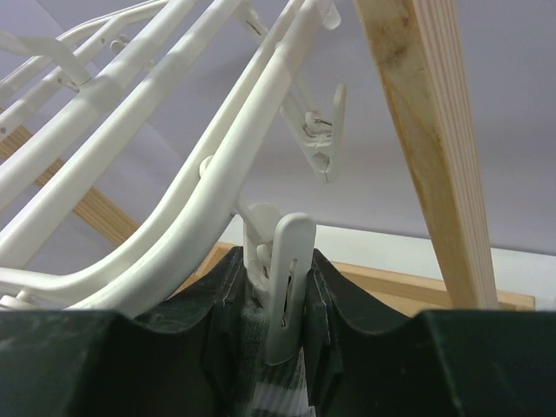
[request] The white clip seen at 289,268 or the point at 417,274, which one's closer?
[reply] white clip seen at 289,268
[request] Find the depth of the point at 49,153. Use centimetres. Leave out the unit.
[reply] 22.2
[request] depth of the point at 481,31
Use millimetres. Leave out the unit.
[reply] 300
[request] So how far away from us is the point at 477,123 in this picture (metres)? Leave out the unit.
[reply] 0.370
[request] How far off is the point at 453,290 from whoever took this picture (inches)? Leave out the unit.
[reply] 7.8
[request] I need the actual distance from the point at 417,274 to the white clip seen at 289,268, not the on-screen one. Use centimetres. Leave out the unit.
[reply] 48.8
